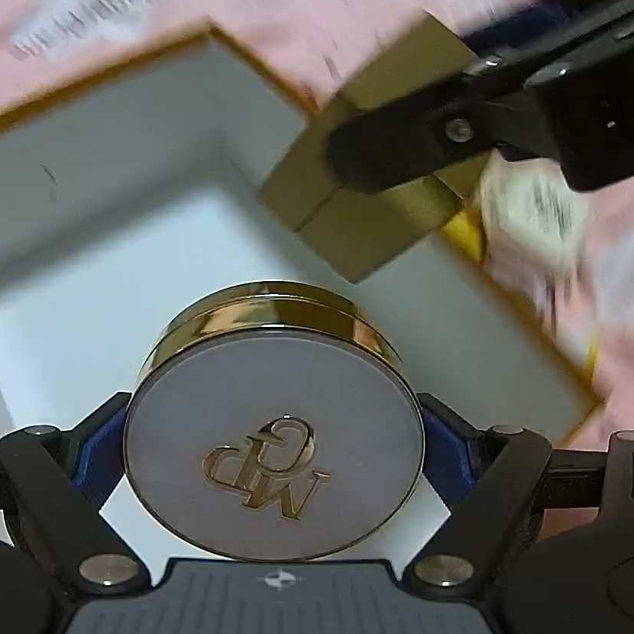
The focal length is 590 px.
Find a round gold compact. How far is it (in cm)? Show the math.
Pixel: (273, 435)
Endpoints: (126, 422), (422, 422)
Apparent span = 422 - 126 = 296 px
Real span ≈ 6.1 cm
Depth = focal length × real span / apparent span = 590 × 6.1 / 296 = 12.2 cm
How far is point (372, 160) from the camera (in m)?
0.153
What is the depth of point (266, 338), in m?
0.112
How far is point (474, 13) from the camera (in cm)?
68.2
